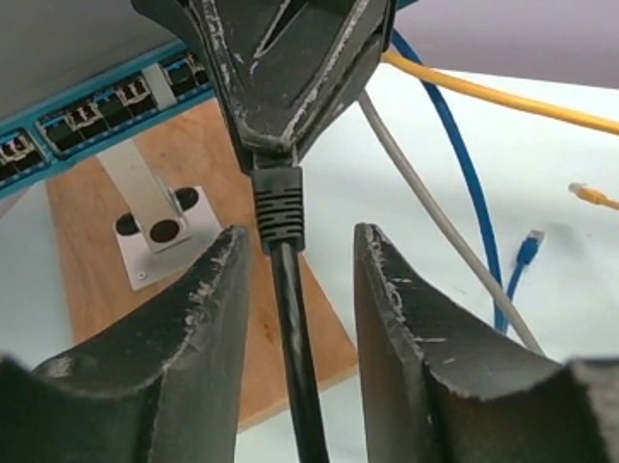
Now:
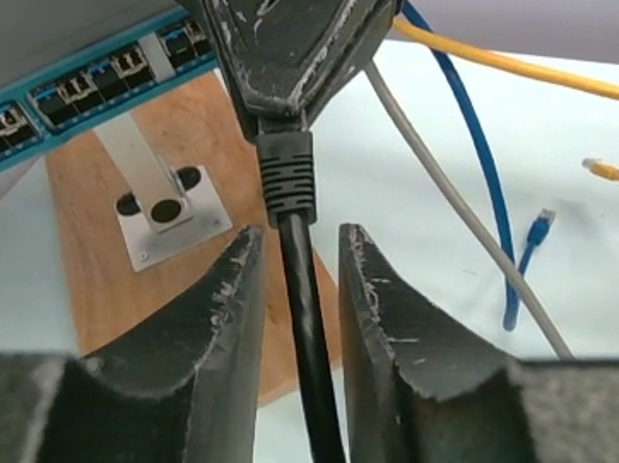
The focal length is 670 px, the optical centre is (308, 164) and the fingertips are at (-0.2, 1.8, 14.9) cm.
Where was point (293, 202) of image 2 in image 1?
[283, 231]
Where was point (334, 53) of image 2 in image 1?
[323, 94]
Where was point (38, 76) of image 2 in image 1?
[46, 104]
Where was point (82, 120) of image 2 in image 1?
[88, 146]
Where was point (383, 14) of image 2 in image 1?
[371, 53]
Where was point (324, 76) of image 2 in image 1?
[313, 114]
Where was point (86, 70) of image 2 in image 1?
[92, 99]
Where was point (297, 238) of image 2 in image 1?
[287, 264]
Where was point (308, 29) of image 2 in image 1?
[300, 72]
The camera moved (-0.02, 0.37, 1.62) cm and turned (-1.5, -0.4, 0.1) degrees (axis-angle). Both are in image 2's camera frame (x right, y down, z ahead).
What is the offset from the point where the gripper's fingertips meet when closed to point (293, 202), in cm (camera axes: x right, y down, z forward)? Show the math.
Match in image 1: (283, 231)
Lens distortion: small
Without the rotation = (283, 231) rotated by (1.5, 0.4, -0.1) degrees = (288, 213)
Parallax in y = 213 - 202 = 11 px
Pixels from centre = 213 - 164 = 49 px
Depth = (focal length · move down - pixels from centre · move ahead) / parallax = (670 · 0.37 - 49 · 1.62) / 11 = (247.9 - 79.38) / 11 = 168.52 / 11 = 15.3 cm
Right of the camera = (x - centre x) · depth / focal length = (293 - 308) · 15.3 / 670 = -0.3 cm
Down from the camera = (y - centre y) · depth / focal length = (202 - 164) · 15.3 / 670 = 0.9 cm
From the fingertips = (right, down, depth) - fingertips = (-0.3, 0.9, 15.3) - (-0.2, 1.8, 14.9) = (-0.1, -0.9, 0.4) cm
Would the fingertips close on that exact spot? maybe
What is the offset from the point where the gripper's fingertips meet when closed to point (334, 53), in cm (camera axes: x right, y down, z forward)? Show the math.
Match in image 1: (323, 94)
Lens distortion: small
Without the rotation = (323, 94) rotated by (1.5, 0.4, -0.1) degrees = (328, 76)
Parallax in y = 76 - 53 = 23 px
Pixels from centre = 76 - 164 = -88 px
Depth = (focal length · move down - pixels from centre · move ahead) / parallax = (670 · 0.37 - (-88) · 1.62) / 23 = (247.9 - (-142.56)) / 23 = 390.46 / 23 = 17.0 cm
Right of the camera = (x - centre x) · depth / focal length = (334 - 308) · 17.0 / 670 = 0.7 cm
Down from the camera = (y - centre y) · depth / focal length = (53 - 164) · 17.0 / 670 = -2.8 cm
From the fingertips = (right, down, depth) - fingertips = (0.7, -2.8, 17.0) - (-0.2, 1.8, 14.9) = (0.9, -4.6, 2.1) cm
Would the fingertips close on that exact spot? no
